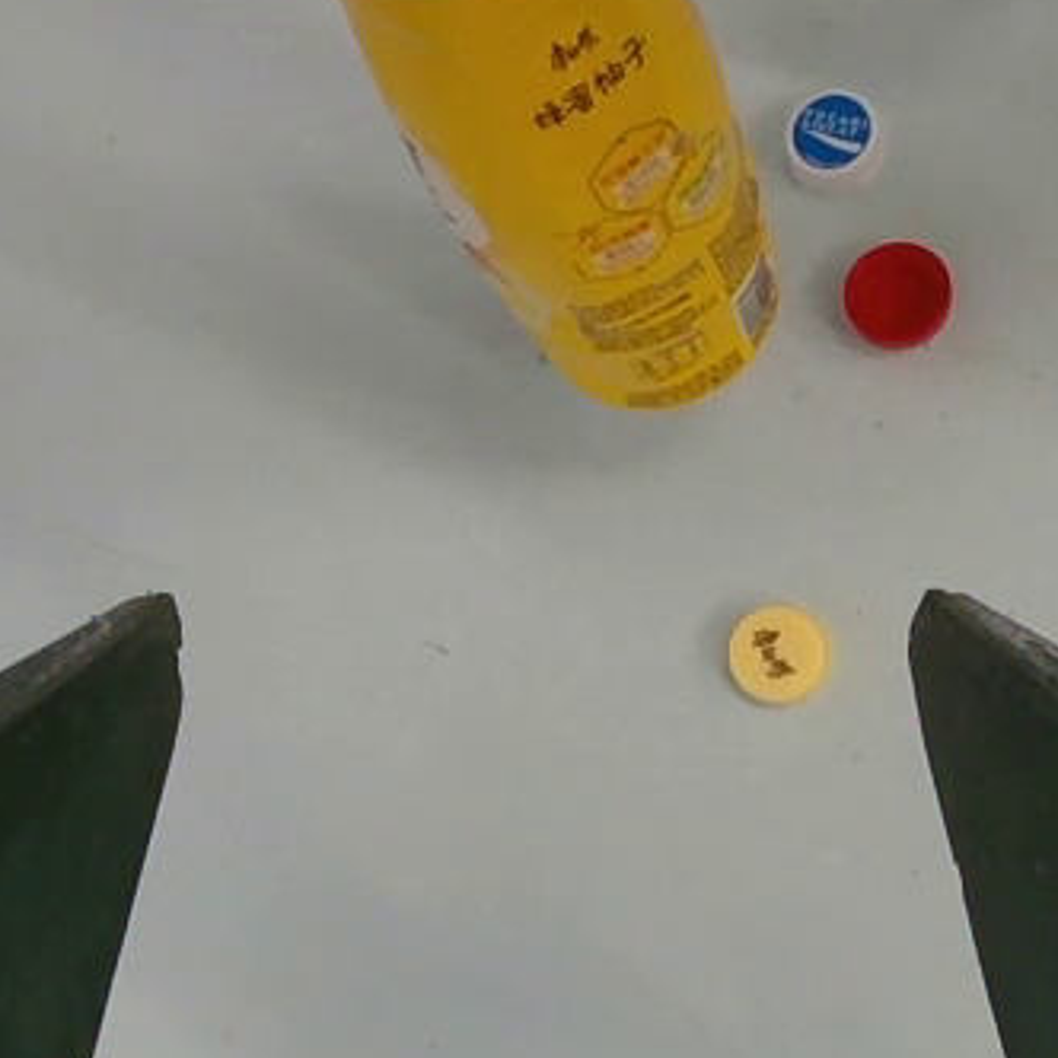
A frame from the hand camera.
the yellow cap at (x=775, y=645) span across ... 29 mm.
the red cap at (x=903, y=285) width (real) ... 31 mm.
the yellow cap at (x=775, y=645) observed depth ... 376 mm.
